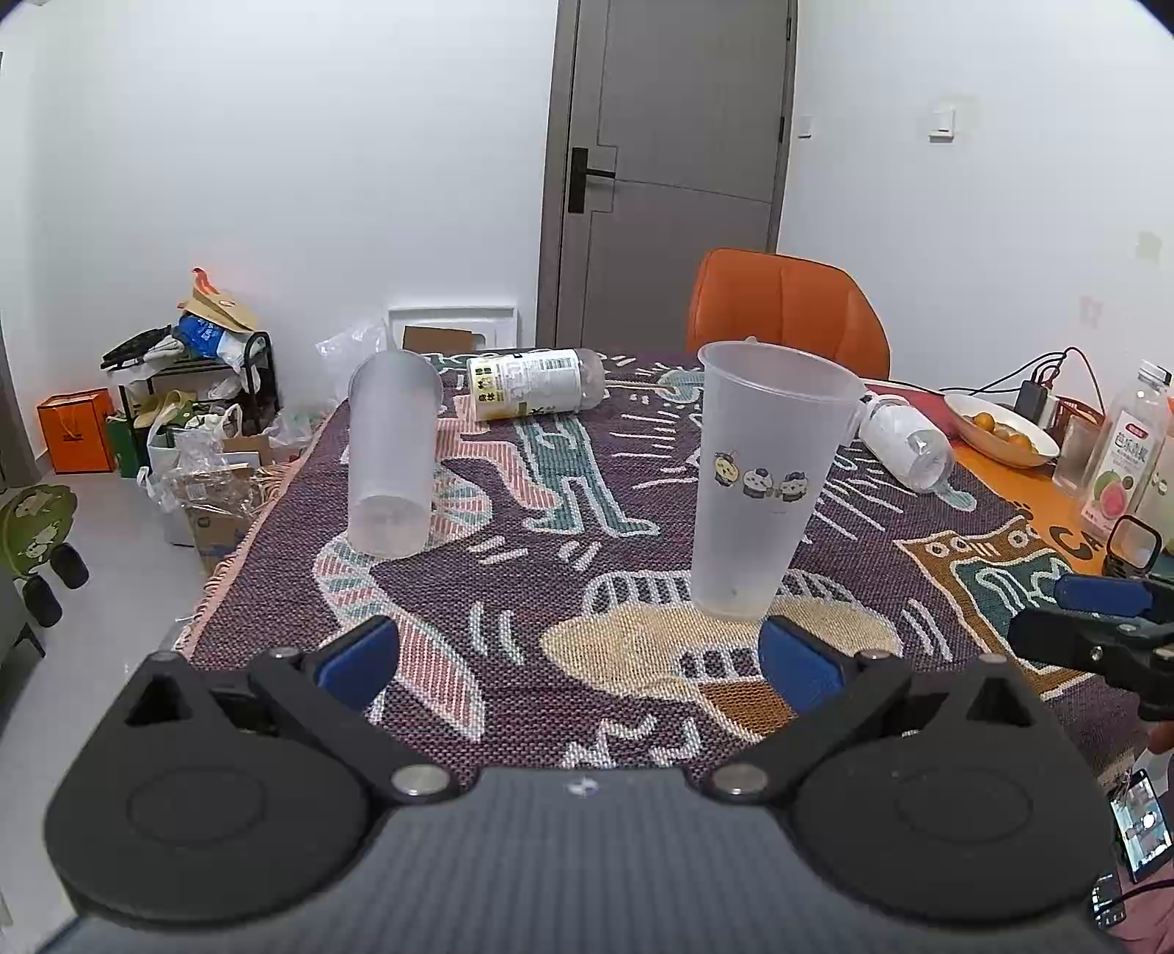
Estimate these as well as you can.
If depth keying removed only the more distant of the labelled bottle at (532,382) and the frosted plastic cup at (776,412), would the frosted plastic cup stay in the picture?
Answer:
yes
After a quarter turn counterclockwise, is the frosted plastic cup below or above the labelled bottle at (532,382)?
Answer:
above
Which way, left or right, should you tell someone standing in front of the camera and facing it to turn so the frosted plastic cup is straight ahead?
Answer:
left
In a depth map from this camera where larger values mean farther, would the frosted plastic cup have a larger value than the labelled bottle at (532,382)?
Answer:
no
